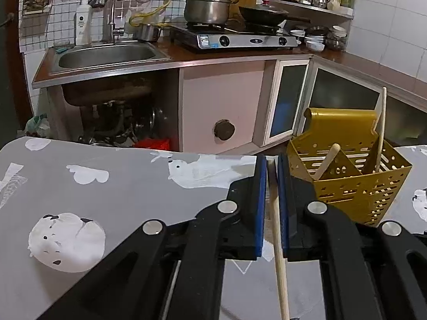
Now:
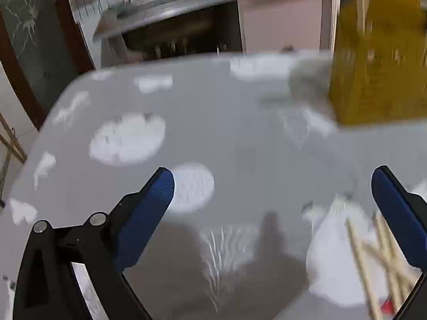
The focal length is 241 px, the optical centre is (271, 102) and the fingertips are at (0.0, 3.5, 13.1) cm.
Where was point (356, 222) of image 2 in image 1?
out of view
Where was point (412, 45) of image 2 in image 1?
[360, 182]
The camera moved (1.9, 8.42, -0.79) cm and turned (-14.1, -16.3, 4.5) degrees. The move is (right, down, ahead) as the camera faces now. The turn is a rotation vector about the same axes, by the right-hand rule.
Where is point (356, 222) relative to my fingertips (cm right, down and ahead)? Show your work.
In image 1: out of view, so can't triangulate
Depth ≈ 19.3 cm
Right of the camera ≈ 7.9 cm
Down from the camera ≈ 11.2 cm
Offset = (right, down, depth) − fingertips = (7.9, 11.2, 19.3) − (0.0, 3.5, 13.1) = (7.9, 7.7, 6.2) cm
Is that point where the fingertips would close? no
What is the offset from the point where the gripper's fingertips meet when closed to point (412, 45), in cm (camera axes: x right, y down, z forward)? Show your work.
In image 1: (360, 182)
Lens distortion: too large to triangulate
Depth ≈ 22.4 cm
Right of the camera ≈ 15.3 cm
Down from the camera ≈ -6.2 cm
Offset = (right, down, depth) − fingertips = (15.3, -6.2, 22.4) − (0.0, 3.5, 13.1) = (15.3, -9.7, 9.3) cm
Is that point where the fingertips would close? no
